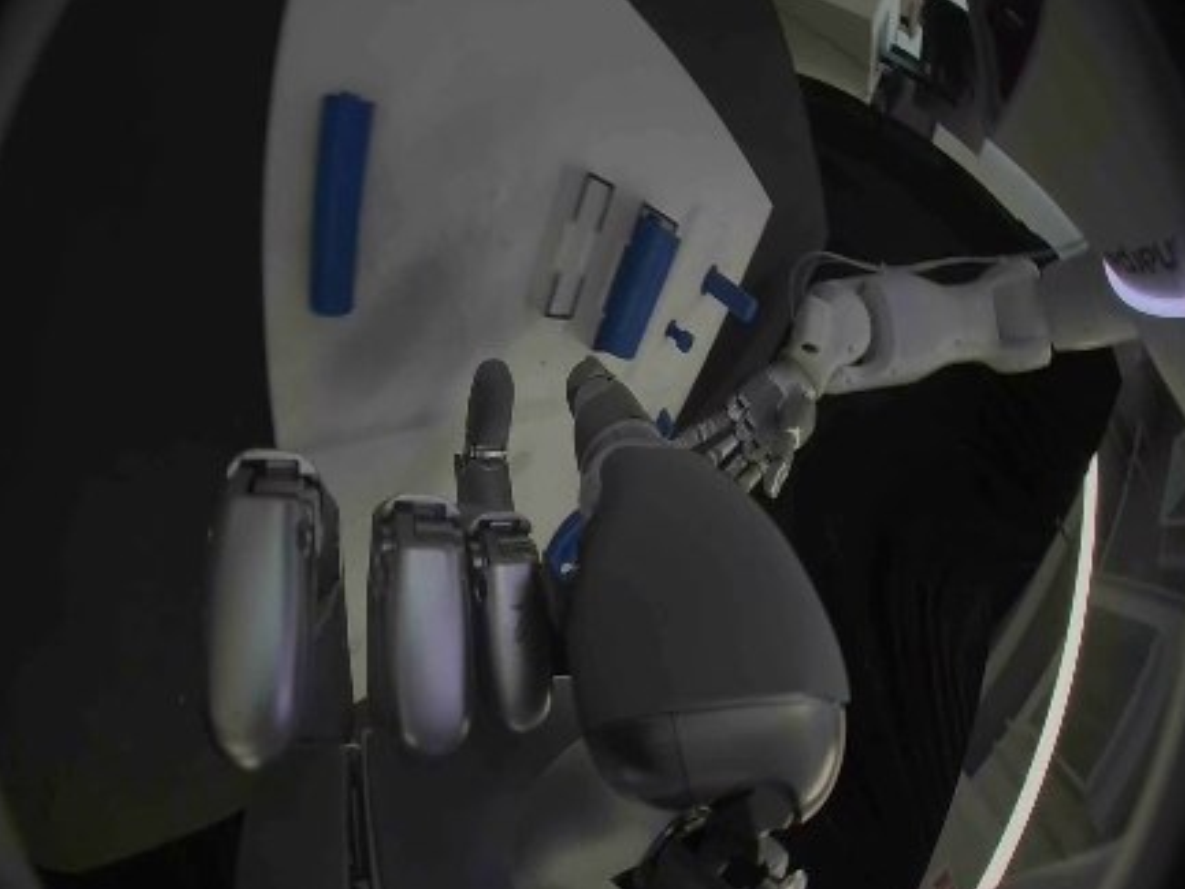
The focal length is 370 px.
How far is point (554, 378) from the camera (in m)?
0.209
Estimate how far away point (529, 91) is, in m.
0.108
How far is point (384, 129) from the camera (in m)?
0.087
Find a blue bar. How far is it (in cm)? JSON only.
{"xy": [346, 121], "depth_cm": 6.8}
